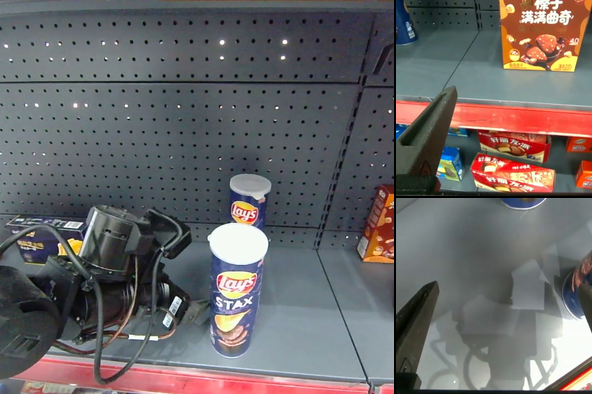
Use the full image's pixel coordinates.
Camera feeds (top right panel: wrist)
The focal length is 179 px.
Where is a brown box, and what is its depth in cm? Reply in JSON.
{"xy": [546, 35], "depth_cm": 28.8}
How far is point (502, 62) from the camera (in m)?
0.36
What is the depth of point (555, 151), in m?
0.66
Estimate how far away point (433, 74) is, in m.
0.33
